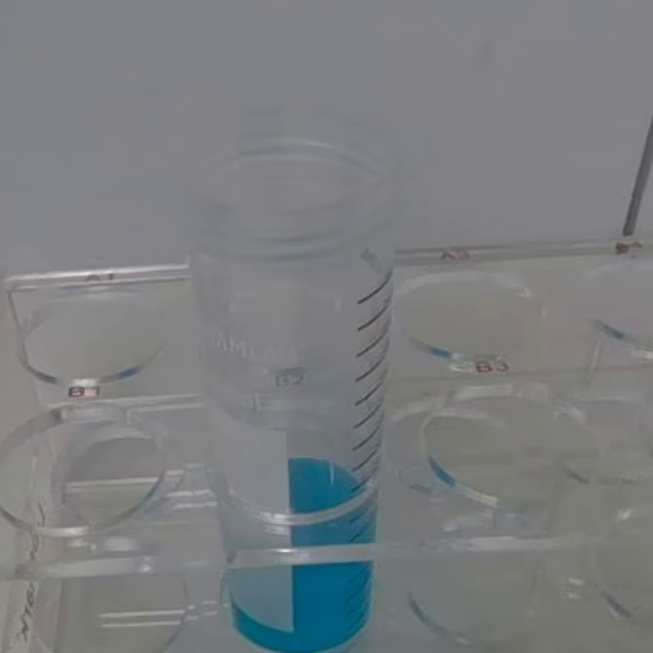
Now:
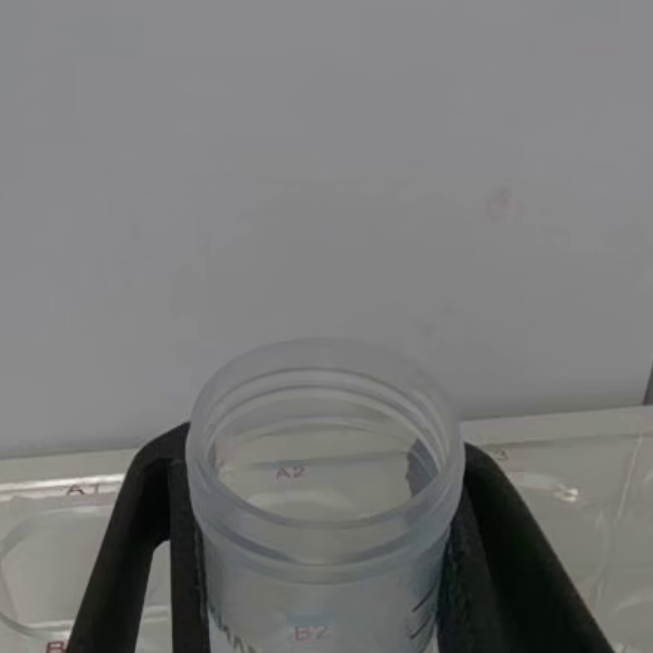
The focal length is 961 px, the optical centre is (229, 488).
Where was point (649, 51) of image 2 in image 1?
out of view
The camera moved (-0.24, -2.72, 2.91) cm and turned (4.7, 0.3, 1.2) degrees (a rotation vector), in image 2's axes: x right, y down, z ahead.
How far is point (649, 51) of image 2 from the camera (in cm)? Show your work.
Match in image 1: out of view, so can't triangulate
Estimated depth ≈ 23.1 cm
